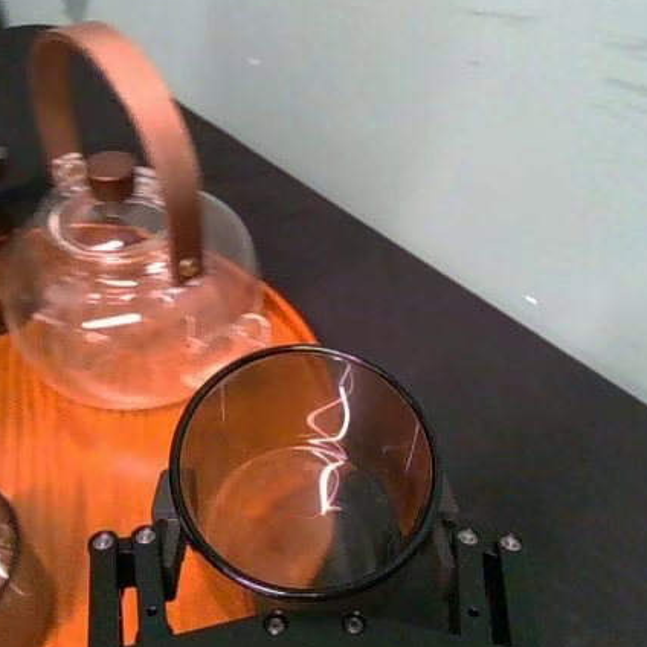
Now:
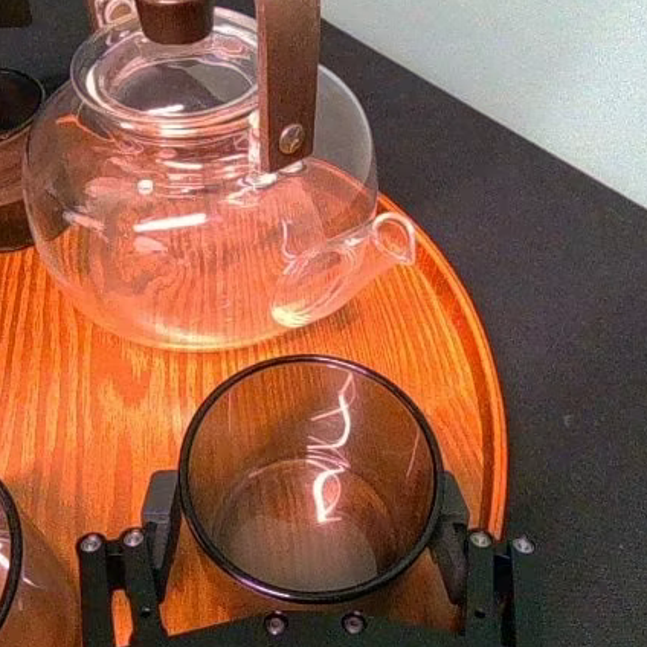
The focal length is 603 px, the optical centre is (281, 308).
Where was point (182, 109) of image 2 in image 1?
[118, 245]
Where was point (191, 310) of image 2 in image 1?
[127, 380]
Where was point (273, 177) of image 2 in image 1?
[180, 289]
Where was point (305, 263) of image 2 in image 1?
[207, 345]
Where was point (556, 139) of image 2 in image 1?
[405, 236]
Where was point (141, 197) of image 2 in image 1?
[89, 304]
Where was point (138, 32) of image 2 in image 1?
[86, 188]
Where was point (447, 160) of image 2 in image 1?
[325, 254]
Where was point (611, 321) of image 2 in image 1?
[433, 373]
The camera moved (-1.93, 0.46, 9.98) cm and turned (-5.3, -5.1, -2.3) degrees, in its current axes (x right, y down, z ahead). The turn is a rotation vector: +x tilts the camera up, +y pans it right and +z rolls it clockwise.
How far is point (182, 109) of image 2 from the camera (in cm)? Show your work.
Match in image 1: (118, 245)
Lens distortion: small
Corrected for the turn = (118, 245) rotated by (5.3, 5.1, 2.3) degrees = (176, 184)
Disparity in y = 184 - 109 = 75 px
Pixels from centre = 184 - 308 = -124 px
Depth = (focal length * move down - pixels from centre * move ahead) / disparity = (603 * 0.46 - (-124) * 9.98) / 75 = (277.38 - (-1237.52)) / 75 = 1514.9 / 75 = 20.2 cm
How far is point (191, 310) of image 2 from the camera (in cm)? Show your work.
Match in image 1: (127, 380)
Lens distortion: small
Corrected for the turn = (127, 380) rotated by (5.3, 5.1, 2.3) degrees = (182, 318)
Disparity in x = 182 - 191 = -9 px, too small to triangulate
Depth by eye: about 21.8 cm
